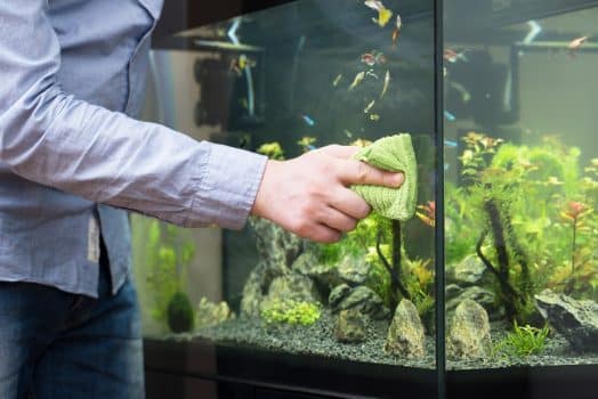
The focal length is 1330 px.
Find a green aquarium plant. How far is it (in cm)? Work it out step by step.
Position in the image: (499, 221)
Edge pixels: (476, 132), (519, 319)
Apparent size = sqrt((519 - 476)^2 + (319 - 132)^2) = 192 px
True size: about 29.4 cm
Distance from the camera = focal length * true size / apparent size = 1330 * 29.4 / 192 = 203.7 cm
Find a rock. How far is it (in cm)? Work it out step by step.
Position in the image: (271, 262)
Edge pixels: (248, 315), (284, 230)
Apparent size = sqrt((284 - 248)^2 + (315 - 230)^2) = 92 px
True size: about 16.5 cm
Distance from the camera = focal length * true size / apparent size = 1330 * 16.5 / 92 = 238.5 cm
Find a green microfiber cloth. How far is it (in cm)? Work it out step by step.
Position in the image: (392, 162)
Edge pixels: (388, 136), (395, 219)
Apparent size = sqrt((395 - 388)^2 + (219 - 136)^2) = 83 px
True size: about 9.9 cm
Distance from the camera = focal length * true size / apparent size = 1330 * 9.9 / 83 = 158.6 cm
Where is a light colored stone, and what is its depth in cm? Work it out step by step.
Position in the image: (571, 318)
Edge pixels: (540, 293), (597, 340)
Apparent size = sqrt((597 - 540)^2 + (340 - 293)^2) = 74 px
True size: about 11.1 cm
Distance from the camera = focal length * true size / apparent size = 1330 * 11.1 / 74 = 199.5 cm
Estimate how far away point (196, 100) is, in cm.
250.6
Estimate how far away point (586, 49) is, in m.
2.001
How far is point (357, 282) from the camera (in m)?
2.178
